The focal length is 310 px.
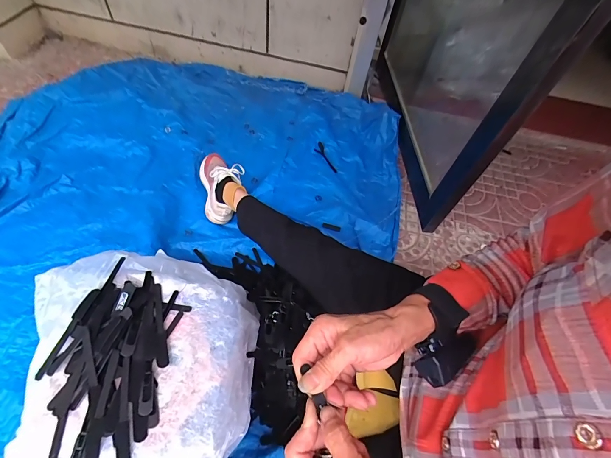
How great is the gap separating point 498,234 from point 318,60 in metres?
0.959

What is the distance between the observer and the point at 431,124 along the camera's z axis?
49.46 inches

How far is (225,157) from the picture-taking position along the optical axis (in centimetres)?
108.7

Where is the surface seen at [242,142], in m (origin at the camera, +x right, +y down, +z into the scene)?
(-0.234, -0.319, 1.129)

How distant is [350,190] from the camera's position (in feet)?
3.504

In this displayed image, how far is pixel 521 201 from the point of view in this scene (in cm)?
116.7

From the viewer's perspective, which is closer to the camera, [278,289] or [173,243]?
[278,289]

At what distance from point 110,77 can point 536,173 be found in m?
1.725

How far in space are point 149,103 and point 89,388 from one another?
40.92 inches

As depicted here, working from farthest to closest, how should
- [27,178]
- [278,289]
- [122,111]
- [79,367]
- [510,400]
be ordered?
[122,111] → [27,178] → [278,289] → [79,367] → [510,400]

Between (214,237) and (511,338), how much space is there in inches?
30.76

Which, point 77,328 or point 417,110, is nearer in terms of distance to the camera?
point 77,328

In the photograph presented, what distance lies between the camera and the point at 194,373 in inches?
18.95

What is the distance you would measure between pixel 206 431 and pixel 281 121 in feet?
3.490

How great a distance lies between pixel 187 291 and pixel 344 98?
1036mm

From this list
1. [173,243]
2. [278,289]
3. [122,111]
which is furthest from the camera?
[122,111]

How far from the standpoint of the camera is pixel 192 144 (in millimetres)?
1081

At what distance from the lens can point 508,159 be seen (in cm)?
129.7

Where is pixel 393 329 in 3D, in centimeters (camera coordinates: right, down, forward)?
(8.2, 9.4, 28.4)

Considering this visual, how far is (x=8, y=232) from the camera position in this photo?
859mm

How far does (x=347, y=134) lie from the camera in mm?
1210

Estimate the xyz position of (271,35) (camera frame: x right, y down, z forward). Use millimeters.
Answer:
(-135, -766, 1208)

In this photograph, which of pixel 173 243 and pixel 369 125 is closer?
pixel 173 243
